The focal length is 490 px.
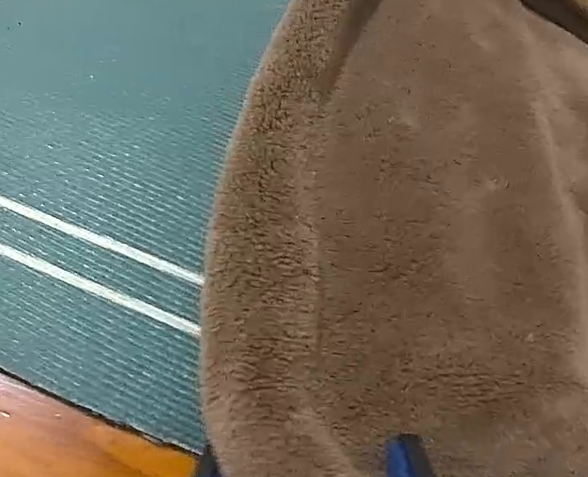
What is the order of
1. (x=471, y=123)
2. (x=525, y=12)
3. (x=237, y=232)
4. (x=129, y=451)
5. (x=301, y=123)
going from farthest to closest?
(x=525, y=12), (x=471, y=123), (x=301, y=123), (x=237, y=232), (x=129, y=451)

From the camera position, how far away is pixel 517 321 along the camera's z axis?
12.6 cm

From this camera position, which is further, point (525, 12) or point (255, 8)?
point (525, 12)

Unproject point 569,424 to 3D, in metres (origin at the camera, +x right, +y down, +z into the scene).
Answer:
(0.074, 0.048, 0.111)

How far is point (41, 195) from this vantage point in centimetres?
11.9

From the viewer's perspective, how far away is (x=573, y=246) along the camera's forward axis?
149 mm

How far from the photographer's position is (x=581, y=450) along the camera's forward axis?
4.25 inches

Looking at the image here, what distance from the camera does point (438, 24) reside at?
0.200m

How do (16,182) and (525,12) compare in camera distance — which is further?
(525,12)

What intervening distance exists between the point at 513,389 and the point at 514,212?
60 millimetres

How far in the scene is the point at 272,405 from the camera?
10.0 centimetres

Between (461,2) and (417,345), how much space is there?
192 millimetres

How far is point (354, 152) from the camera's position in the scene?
0.475ft

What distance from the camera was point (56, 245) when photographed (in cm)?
11.4

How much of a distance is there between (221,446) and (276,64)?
0.109m

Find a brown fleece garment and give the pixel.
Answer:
(522, 226)

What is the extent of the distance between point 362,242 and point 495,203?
0.051m

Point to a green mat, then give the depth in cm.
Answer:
(65, 98), 13.8 cm

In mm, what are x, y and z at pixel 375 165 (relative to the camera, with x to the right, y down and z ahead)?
(24, -22, 144)
